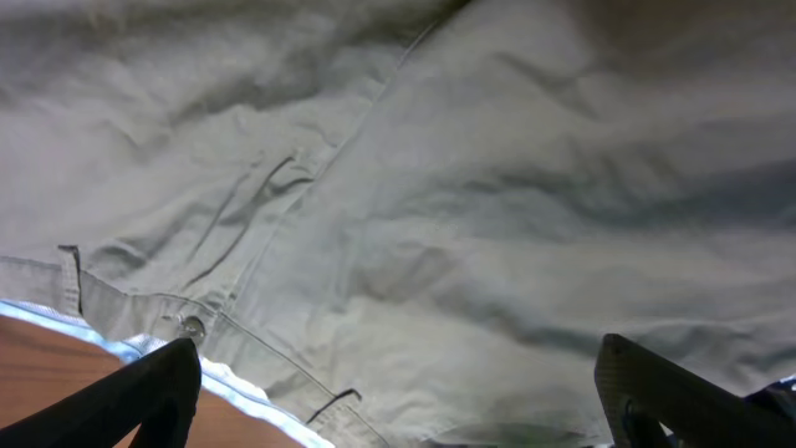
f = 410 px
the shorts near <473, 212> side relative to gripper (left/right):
right
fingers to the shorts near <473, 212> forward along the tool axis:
0.137 m
